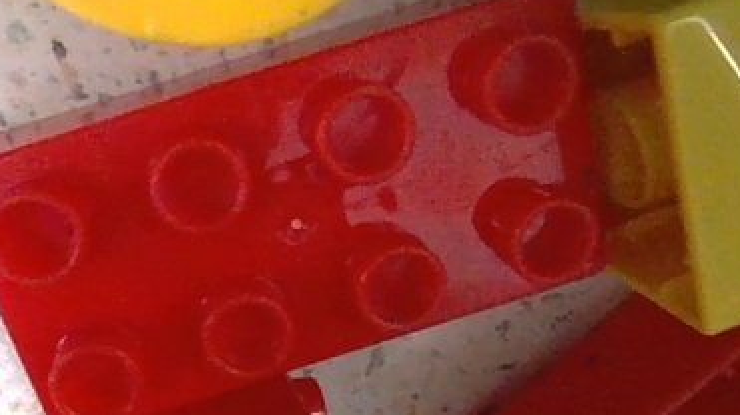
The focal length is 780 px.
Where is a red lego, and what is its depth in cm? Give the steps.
Location: (258, 224)
Opposite edges: (250, 63), (338, 354)
Apparent span = √((338 − 250)² + (354 − 63)²) = 304 px
Real span ≈ 3.2 cm
Depth = focal length × real span ÷ apparent span = 780 × 3.2 ÷ 304 = 8.2 cm
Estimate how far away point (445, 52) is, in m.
0.076
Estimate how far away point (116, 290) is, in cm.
8.1
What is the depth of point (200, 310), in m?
0.082
